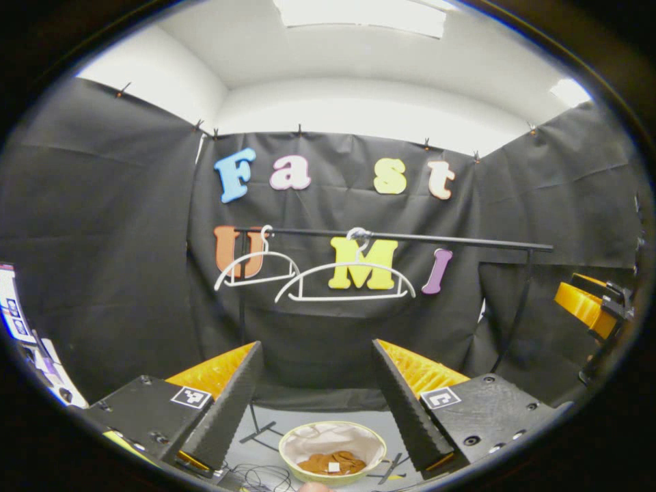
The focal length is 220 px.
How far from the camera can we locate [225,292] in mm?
1052

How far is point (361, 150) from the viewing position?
1074 mm

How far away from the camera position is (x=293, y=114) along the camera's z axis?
1.507 meters

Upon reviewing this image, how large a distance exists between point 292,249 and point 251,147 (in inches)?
27.16

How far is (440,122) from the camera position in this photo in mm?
1474

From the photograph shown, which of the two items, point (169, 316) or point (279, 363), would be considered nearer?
point (169, 316)

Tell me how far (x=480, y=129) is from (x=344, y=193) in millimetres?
1592

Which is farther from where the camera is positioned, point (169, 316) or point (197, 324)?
point (197, 324)

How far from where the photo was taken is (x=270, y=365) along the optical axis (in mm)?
1073

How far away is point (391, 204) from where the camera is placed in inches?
42.69

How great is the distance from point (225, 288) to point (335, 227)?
2.239 feet

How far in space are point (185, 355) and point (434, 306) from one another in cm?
145.0

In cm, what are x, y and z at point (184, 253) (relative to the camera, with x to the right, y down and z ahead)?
(-78.2, 4.4, 100.7)

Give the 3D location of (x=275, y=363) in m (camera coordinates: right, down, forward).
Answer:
(-0.298, 0.770, 1.072)

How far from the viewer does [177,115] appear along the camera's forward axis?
31.98 inches

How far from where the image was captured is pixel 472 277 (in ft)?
3.152

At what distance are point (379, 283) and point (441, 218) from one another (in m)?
0.541

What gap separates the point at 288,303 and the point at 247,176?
2.553 feet

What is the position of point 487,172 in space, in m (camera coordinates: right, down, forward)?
(0.969, -0.510, 0.992)

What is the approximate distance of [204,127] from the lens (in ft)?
3.409
